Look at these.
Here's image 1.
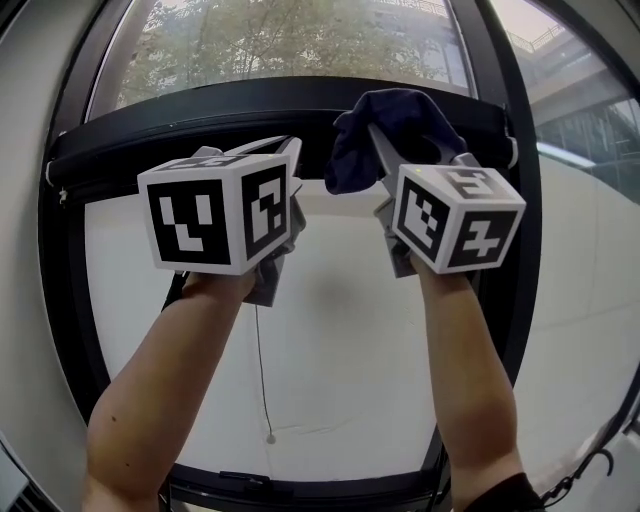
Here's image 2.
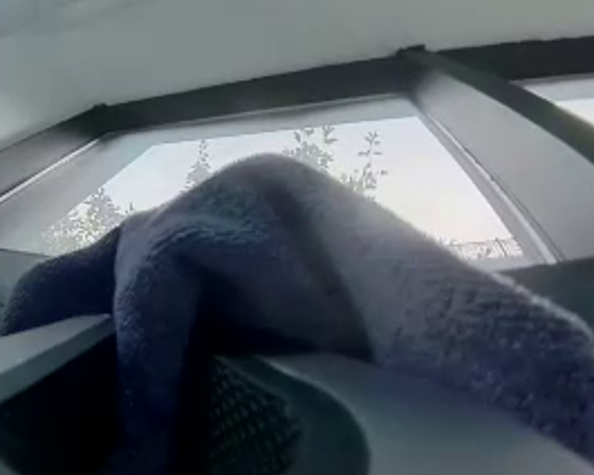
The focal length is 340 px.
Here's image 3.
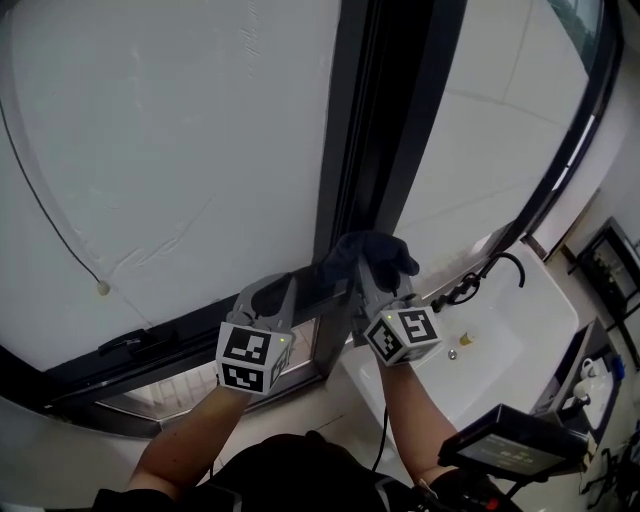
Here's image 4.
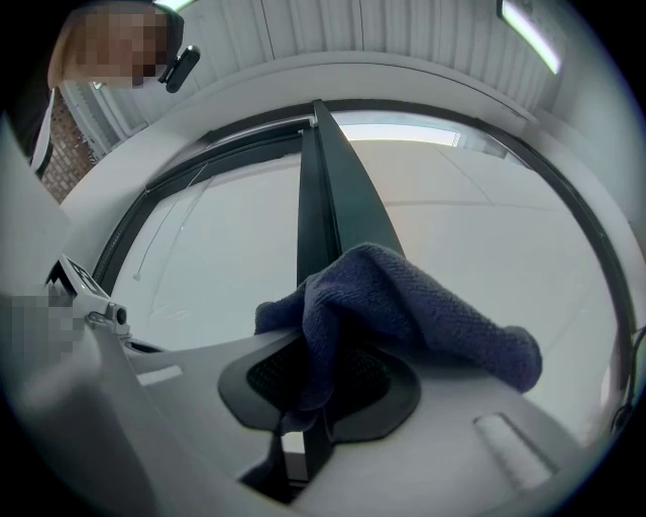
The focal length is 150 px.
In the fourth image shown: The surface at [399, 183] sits 34.2 cm from the camera.
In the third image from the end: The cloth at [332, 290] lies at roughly 9.3 cm from the camera.
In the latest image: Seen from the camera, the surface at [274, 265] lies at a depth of 25.8 cm.
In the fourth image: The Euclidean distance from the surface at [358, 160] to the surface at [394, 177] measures 19.2 cm.
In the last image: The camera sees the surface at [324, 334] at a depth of 8.5 cm.
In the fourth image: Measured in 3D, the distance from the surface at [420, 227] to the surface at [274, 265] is 28.6 cm.
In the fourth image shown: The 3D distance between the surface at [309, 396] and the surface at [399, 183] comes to 43.2 cm.
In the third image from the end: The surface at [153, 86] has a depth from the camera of 86.3 cm.
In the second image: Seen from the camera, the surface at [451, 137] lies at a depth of 55.5 cm.
